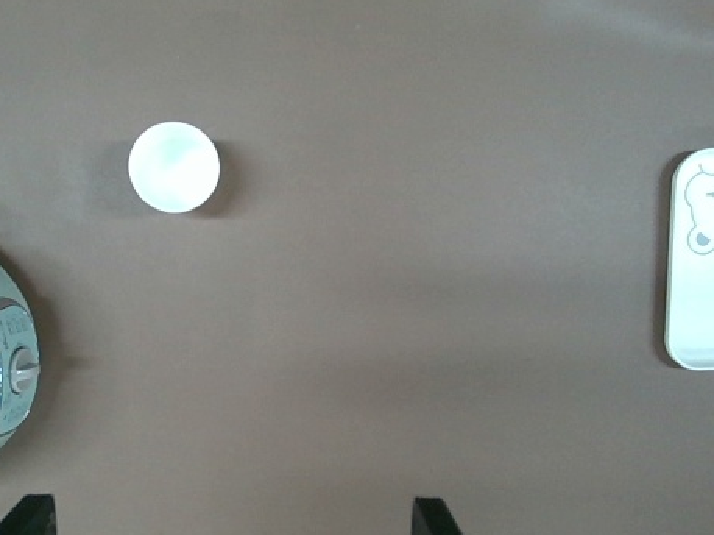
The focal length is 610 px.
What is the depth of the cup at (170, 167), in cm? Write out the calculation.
Actual size ≈ 7.9 cm
Edges: (128, 167), (220, 167)
Size in the image = 220 - 128 = 92 px
Distance from the camera = focal length × actual size / size in the image = 610 × 7.9 / 92 = 52.4 cm
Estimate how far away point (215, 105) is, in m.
0.591
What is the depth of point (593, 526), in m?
0.637
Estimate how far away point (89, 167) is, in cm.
59.6
